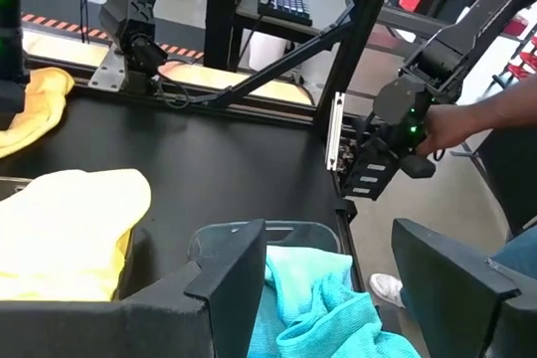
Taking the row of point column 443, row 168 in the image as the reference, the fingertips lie below it.
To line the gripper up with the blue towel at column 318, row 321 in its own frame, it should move 6 mm to the right and 156 mm down.
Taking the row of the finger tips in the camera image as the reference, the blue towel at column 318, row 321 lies below it.
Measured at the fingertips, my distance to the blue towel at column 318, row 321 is 201 mm.
